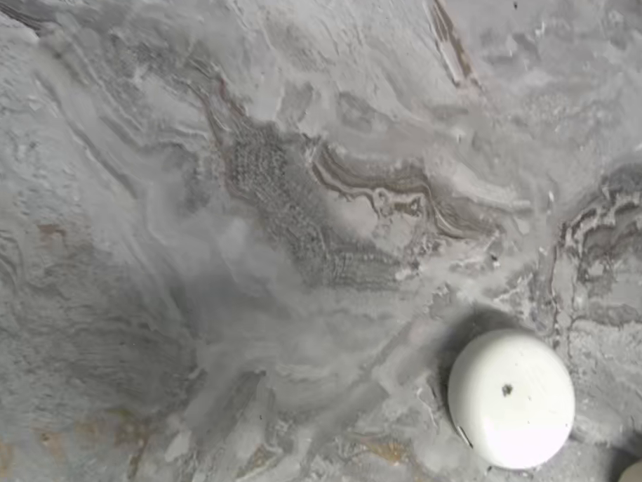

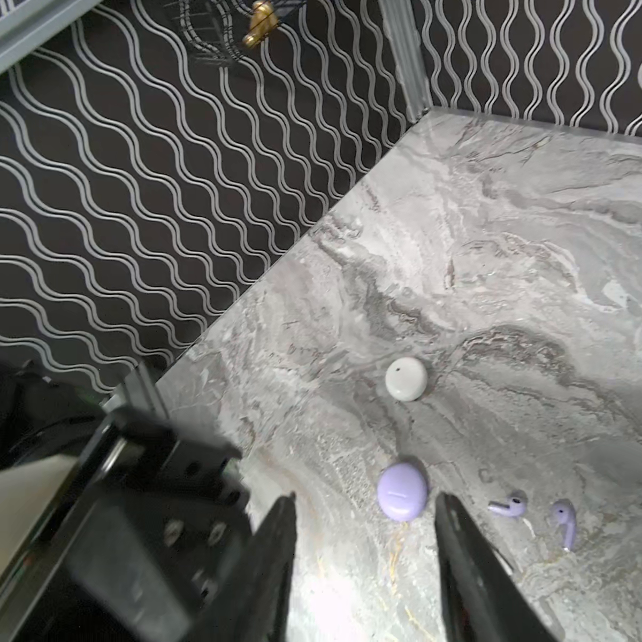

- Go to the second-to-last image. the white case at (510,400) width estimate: 2 in
